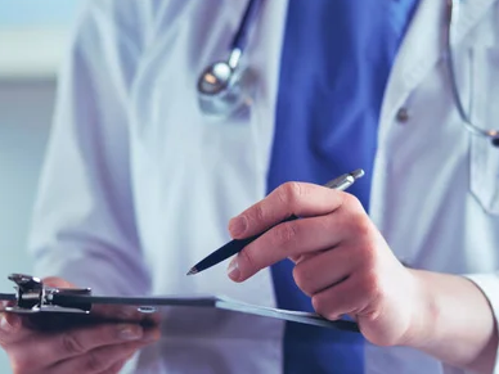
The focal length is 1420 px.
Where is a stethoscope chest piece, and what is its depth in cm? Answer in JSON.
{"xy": [223, 90], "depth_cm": 123.5}
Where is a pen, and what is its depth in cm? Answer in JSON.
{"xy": [244, 242], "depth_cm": 95.8}
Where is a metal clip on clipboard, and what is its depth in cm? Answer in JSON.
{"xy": [46, 297], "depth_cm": 96.1}
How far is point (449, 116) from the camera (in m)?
1.215
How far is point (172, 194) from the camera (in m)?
1.281
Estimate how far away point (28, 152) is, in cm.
175.1
